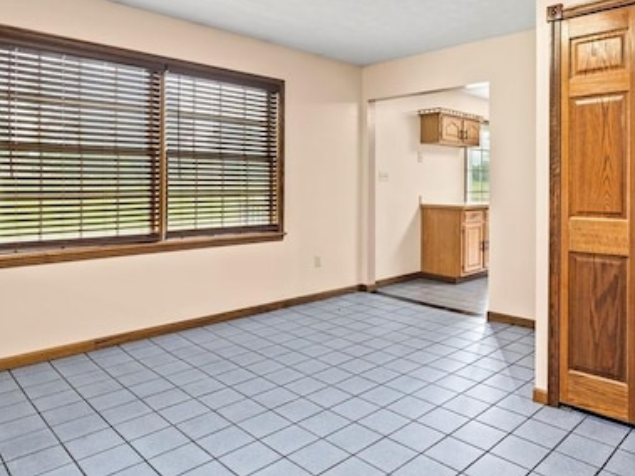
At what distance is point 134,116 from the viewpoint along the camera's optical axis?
4083 millimetres

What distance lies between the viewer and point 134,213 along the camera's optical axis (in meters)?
4.16

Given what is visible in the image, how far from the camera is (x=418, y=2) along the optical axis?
3404 millimetres

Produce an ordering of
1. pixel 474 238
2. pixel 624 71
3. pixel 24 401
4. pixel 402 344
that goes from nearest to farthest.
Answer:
pixel 624 71 → pixel 24 401 → pixel 402 344 → pixel 474 238

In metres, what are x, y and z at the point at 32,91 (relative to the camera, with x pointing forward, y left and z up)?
(3.64, 1.95, 1.04)

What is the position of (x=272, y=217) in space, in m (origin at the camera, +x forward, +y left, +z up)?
(5.01, 0.42, 0.23)

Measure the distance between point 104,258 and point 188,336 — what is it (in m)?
0.89

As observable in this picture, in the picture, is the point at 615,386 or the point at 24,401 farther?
the point at 24,401

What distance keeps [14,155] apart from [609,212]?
12.5ft

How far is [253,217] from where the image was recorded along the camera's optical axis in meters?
4.92

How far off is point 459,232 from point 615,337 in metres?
3.55

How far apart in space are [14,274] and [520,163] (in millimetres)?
3948

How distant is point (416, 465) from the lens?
2196 millimetres

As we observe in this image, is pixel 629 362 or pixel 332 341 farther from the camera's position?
pixel 332 341

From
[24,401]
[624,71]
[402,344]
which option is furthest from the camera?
[402,344]

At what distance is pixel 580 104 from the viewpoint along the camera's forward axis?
7.80 ft

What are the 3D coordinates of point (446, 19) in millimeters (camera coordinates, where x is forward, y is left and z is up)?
(3731, -1058, 1792)

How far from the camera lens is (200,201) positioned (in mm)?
4531

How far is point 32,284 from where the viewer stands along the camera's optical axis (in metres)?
3.71

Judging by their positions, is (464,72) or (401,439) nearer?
(401,439)

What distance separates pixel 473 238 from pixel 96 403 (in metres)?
4.54

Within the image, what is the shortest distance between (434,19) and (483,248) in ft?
11.3

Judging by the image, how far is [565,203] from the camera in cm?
249
